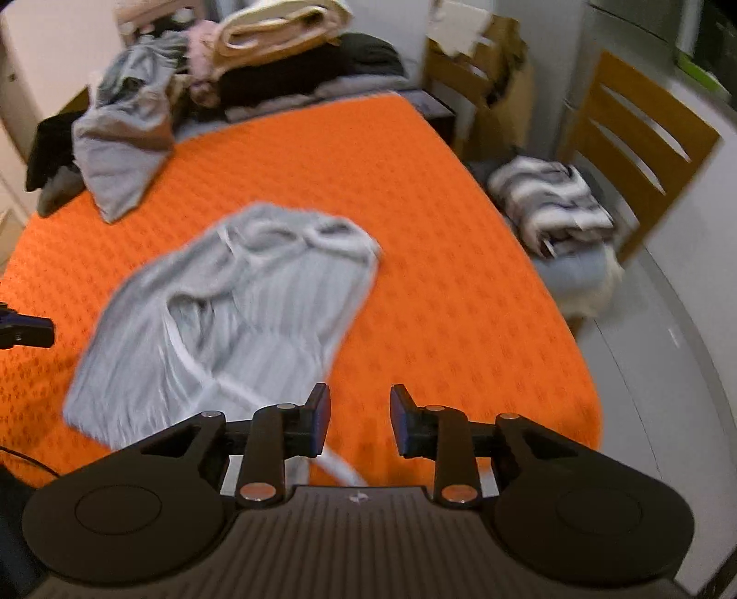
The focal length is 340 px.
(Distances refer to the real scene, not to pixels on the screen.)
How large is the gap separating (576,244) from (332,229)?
54.3cm

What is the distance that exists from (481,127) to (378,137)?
0.62m

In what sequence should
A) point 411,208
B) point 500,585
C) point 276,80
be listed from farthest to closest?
1. point 276,80
2. point 411,208
3. point 500,585

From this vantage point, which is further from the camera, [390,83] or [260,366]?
[390,83]

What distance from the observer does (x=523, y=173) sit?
597 millimetres

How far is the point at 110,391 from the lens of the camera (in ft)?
0.79

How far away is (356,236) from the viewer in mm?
302

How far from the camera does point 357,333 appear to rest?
266 mm

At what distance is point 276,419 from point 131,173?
0.48 metres

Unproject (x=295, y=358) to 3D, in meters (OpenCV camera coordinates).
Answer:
(-0.048, 0.037, 0.252)

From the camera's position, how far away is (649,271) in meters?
1.24

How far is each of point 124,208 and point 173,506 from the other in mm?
478

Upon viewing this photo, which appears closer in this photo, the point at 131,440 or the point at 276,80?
the point at 131,440

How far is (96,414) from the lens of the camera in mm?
230

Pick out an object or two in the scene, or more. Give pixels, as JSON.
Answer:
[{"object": "pale wall", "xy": [691, 240]}]

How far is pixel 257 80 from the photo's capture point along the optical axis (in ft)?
1.45

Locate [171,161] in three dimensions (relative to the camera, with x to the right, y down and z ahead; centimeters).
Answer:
(-30.0, -23.6, 44.9)

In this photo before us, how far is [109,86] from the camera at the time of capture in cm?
33.3
